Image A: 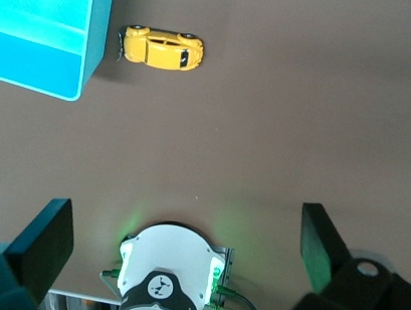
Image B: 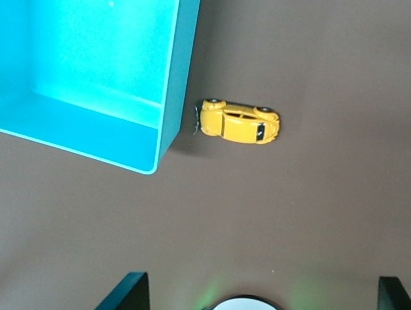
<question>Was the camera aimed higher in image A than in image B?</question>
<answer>no</answer>
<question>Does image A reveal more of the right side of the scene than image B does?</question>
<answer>yes</answer>
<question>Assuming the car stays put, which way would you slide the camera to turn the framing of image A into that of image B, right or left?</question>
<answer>left</answer>
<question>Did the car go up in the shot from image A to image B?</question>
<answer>no</answer>
